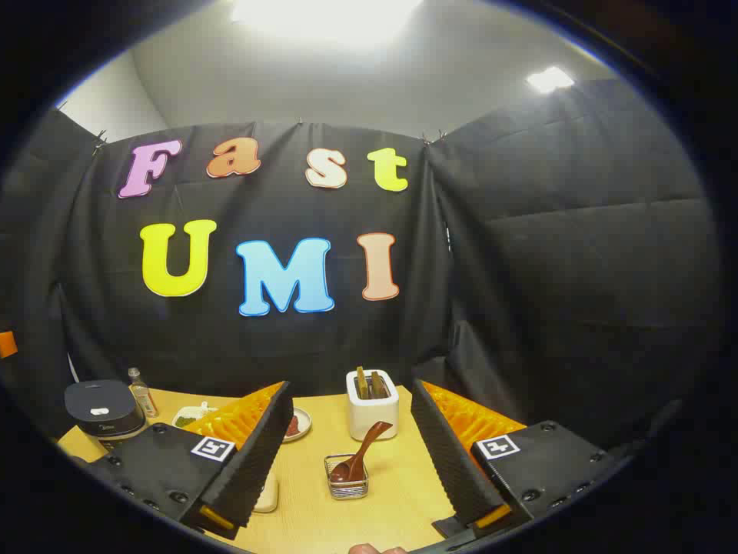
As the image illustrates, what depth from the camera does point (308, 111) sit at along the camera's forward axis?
1124 millimetres

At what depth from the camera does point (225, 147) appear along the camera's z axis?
0.823 m

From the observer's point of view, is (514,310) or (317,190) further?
(317,190)

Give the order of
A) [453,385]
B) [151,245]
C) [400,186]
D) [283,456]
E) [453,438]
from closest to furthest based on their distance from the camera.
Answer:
1. [453,438]
2. [283,456]
3. [151,245]
4. [453,385]
5. [400,186]

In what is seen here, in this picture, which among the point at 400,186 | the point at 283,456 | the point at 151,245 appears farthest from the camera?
the point at 400,186

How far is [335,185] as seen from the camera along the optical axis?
1.027m

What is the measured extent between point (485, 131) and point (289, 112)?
1.078 meters

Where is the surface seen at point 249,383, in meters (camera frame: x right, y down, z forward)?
(-0.450, 0.463, 0.785)

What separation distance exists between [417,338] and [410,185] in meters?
0.876

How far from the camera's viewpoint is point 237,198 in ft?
2.744

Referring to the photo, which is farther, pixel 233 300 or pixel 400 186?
pixel 400 186

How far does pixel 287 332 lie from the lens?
0.871m

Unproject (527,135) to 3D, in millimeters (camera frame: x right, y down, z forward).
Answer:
(704, -692, 726)

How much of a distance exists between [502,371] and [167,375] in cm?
133.5

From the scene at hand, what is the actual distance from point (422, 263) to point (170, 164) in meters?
1.291

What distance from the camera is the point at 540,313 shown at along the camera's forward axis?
2.380 ft

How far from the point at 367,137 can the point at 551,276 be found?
1.147 metres

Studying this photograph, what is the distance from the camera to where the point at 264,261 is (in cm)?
85.3

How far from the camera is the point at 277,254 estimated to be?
88.7 centimetres

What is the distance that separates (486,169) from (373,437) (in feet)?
3.935

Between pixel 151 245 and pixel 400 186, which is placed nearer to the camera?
pixel 151 245

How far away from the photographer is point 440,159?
1209 mm

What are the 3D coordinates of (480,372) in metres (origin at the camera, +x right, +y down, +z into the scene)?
(0.474, 0.448, 0.892)
